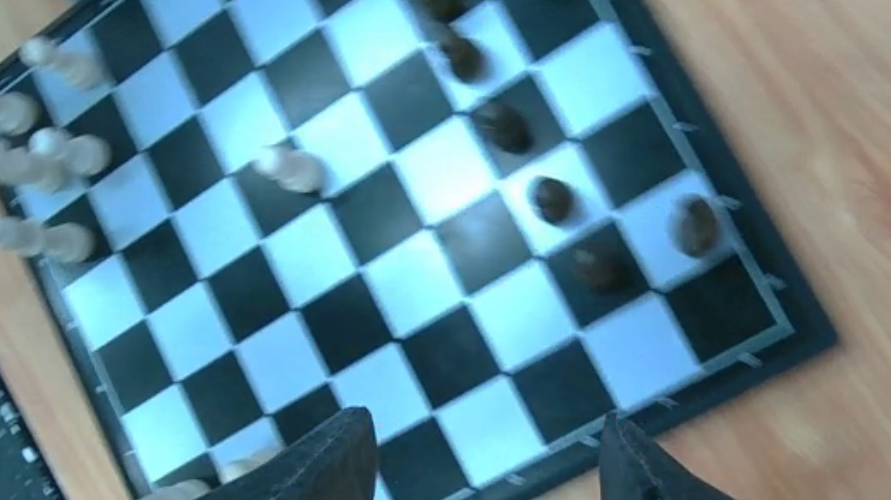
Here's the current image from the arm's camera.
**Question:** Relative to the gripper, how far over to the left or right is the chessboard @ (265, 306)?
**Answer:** left by 95 millimeters

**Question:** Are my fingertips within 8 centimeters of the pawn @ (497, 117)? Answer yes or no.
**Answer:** no

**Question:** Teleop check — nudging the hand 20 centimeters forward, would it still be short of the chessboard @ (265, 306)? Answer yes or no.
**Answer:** no

